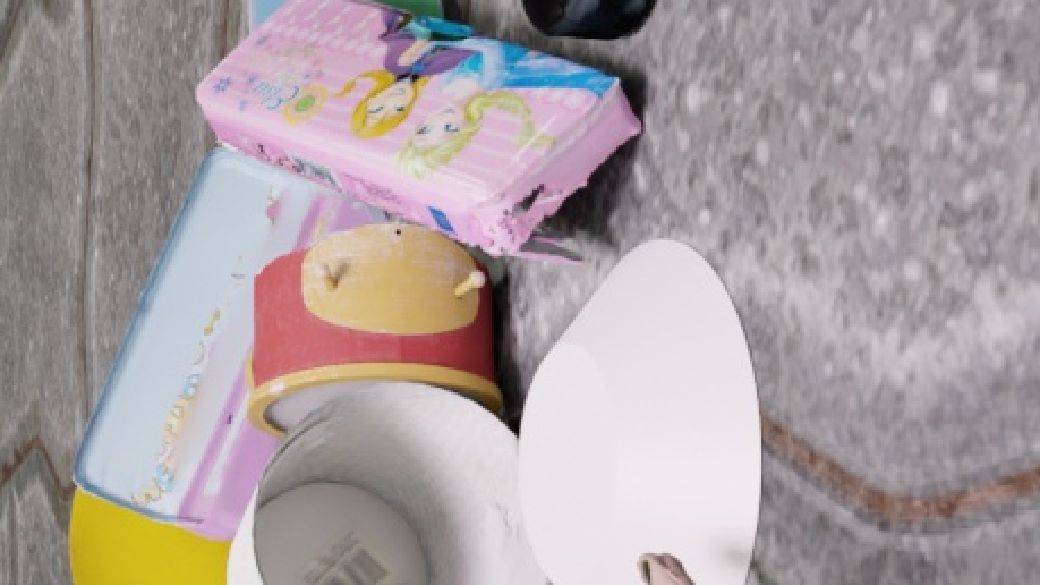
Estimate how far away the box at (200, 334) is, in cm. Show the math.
Edge pixels: (294, 173), (141, 514)
Physical span ≈ 20.5 cm
Apparent span = √((294 − 141)² + (514 − 173)²) = 374 px
Focal length ≈ 2080 px
Depth = focal length × physical span / apparent span = 2080 × 20.5 / 374 = 114.0 cm
